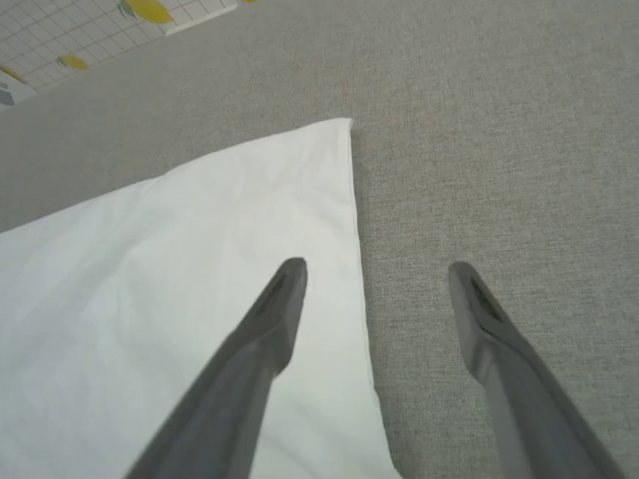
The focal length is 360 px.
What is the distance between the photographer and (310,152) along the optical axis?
22.0 centimetres

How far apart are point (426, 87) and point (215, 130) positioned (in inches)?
6.34

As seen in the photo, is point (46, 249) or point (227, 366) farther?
point (46, 249)

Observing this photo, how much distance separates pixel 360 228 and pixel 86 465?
0.208 metres

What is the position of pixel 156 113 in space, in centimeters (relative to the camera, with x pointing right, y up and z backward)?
(-14.4, 11.3, -33.6)

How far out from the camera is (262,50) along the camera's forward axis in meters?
0.311

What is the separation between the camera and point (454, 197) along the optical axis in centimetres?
18.3

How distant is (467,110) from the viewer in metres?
0.200

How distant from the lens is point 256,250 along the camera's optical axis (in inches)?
8.41

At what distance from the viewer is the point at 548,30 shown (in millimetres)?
202

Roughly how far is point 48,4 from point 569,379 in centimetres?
128.5

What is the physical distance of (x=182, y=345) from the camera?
0.216m

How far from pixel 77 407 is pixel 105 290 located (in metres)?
0.074

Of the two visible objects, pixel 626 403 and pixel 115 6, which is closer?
pixel 626 403

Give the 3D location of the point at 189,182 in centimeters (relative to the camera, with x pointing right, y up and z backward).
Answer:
(-8.9, 4.0, -26.0)

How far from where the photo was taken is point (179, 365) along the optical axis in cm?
21.2

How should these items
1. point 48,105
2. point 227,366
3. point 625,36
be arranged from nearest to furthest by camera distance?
point 227,366
point 625,36
point 48,105

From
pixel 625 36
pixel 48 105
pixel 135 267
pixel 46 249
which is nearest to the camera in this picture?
pixel 625 36

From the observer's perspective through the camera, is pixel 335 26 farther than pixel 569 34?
Yes

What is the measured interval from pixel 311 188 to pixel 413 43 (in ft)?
0.431

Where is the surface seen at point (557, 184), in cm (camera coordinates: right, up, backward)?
(12.0, 2.8, -16.7)

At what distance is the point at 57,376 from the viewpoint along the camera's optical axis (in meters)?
0.254

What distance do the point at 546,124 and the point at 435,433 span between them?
6.47 inches
